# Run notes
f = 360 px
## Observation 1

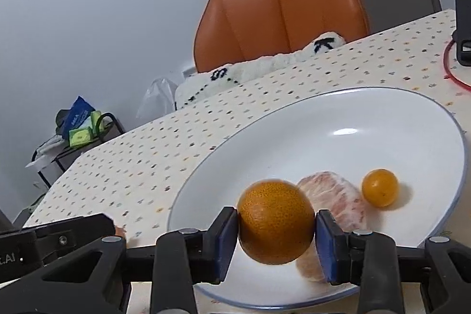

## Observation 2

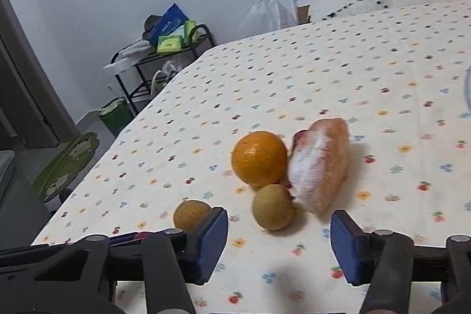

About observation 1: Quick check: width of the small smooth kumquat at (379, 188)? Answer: Edge to edge, the small smooth kumquat at (379, 188) spans 25 millimeters.
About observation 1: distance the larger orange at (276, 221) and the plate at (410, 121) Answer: The vector from the larger orange at (276, 221) to the plate at (410, 121) has a length of 163 millimeters.
